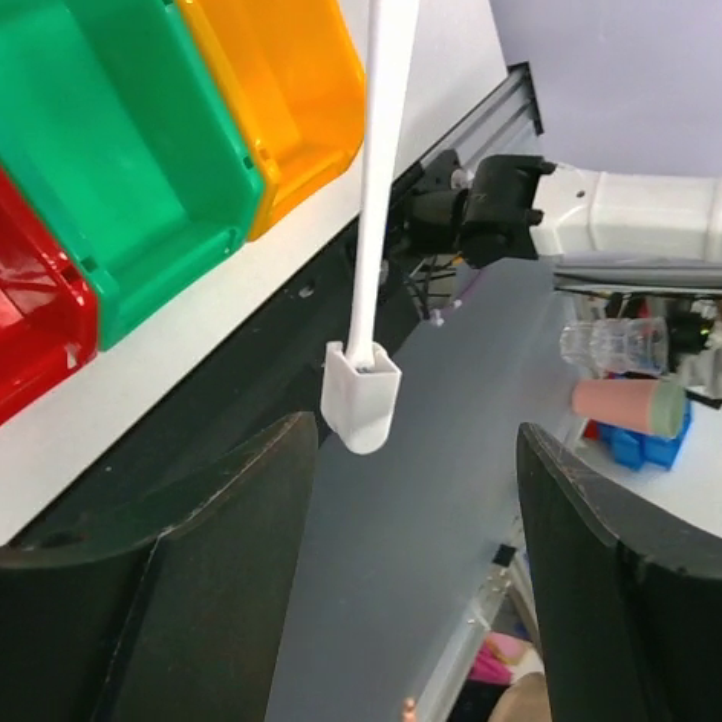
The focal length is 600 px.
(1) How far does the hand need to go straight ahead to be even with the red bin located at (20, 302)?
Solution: Roughly 14.0 cm ahead of the tips.
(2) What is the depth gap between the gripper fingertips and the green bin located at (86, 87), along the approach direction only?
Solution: Roughly 25.6 cm.
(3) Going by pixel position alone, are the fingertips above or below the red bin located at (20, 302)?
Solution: The fingertips appear below the red bin located at (20, 302) in the camera image.
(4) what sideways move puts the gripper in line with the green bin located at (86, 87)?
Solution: I'd say 20.1 cm left.
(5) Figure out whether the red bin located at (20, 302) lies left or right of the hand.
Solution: From what I can see, left.
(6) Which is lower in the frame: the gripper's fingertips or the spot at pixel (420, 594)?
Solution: In the frame, the spot at pixel (420, 594) appears lower than the gripper's fingertips.
